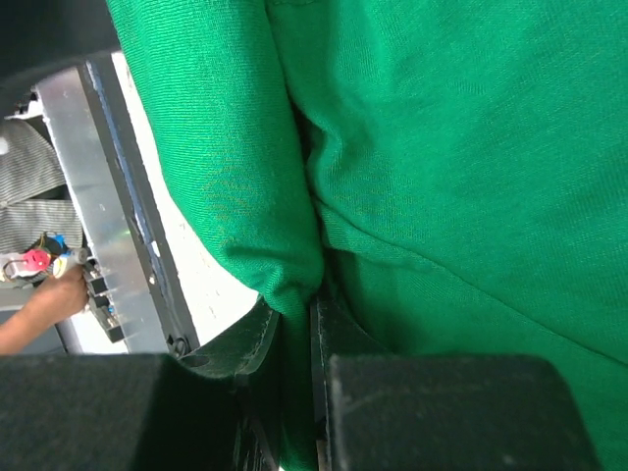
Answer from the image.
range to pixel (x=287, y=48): 11.5 cm
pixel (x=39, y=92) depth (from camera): 66.6 cm
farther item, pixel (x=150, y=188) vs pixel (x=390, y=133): pixel (x=150, y=188)
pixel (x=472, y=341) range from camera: 11.0 cm
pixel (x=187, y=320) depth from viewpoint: 36.6 cm
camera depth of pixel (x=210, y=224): 12.1 cm
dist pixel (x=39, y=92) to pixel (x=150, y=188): 52.9 cm
